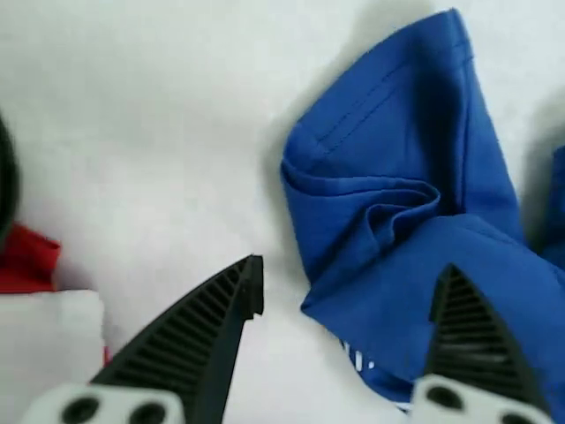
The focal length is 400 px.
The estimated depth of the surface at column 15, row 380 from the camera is 17 cm.
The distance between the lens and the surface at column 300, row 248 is 19 cm.
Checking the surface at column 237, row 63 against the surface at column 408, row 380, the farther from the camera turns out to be the surface at column 408, row 380.
